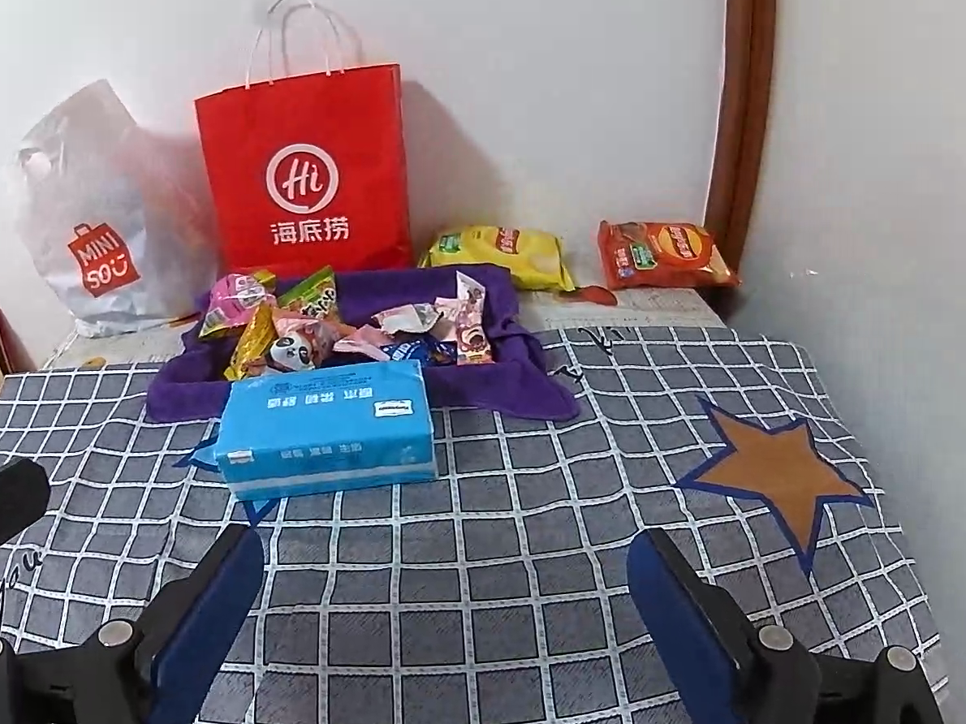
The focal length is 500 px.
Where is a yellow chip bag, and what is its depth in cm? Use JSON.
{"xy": [532, 255], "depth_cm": 60.3}
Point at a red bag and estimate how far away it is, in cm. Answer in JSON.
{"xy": [303, 156], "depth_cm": 49.2}
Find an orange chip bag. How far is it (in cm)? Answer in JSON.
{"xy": [640, 255], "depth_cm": 60.8}
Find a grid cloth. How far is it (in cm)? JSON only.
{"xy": [429, 632], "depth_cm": 26.9}
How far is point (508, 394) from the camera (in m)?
0.42
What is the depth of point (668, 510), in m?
0.33
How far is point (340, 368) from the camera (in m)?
0.38
